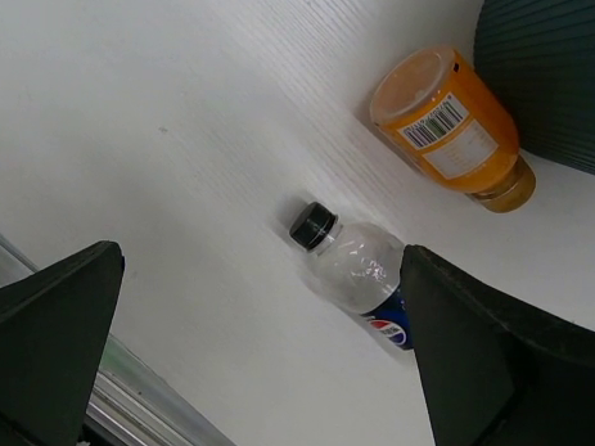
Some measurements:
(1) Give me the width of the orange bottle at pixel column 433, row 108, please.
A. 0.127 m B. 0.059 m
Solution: B
